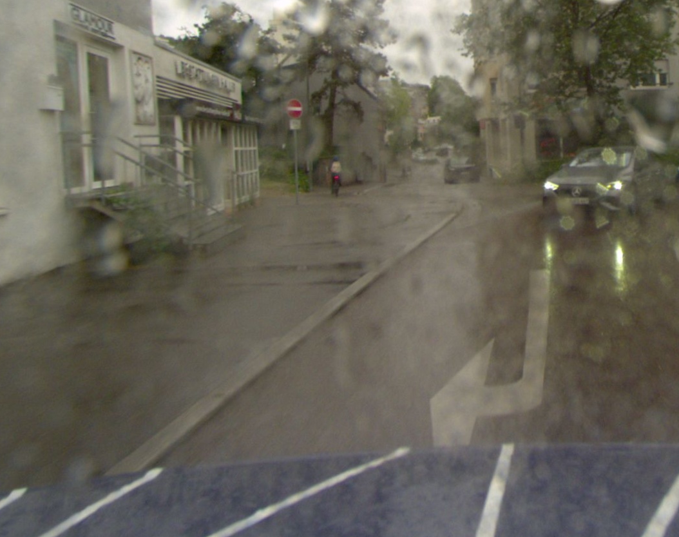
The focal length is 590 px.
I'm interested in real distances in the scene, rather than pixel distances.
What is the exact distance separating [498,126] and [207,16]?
71.9 ft

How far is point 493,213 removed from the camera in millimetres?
14189

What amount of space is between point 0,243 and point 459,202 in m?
12.9

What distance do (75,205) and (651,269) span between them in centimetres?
806

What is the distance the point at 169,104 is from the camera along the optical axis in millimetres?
13181

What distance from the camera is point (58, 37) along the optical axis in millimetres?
9219

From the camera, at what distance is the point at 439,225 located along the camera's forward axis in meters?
12.0

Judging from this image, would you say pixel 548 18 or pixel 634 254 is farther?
pixel 548 18

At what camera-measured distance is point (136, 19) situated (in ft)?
37.1

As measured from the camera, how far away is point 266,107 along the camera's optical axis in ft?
139

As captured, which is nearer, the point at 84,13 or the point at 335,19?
the point at 84,13

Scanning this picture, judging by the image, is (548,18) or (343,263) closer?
(343,263)

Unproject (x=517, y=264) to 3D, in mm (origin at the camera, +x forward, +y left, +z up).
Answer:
(8061, -2512, 3)

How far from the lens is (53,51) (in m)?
9.16

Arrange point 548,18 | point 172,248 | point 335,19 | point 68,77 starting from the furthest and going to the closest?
point 335,19 → point 548,18 → point 68,77 → point 172,248

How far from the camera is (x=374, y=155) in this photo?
49317mm

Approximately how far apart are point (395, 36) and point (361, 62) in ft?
10.1

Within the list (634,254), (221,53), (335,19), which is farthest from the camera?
(221,53)

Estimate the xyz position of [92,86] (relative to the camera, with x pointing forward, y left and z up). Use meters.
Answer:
(10.79, 3.85, 3.07)

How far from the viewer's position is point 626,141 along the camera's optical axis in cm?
2311

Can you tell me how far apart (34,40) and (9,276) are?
2914 mm

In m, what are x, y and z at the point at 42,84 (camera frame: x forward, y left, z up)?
(8.59, 3.62, 2.43)

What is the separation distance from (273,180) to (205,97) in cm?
1659
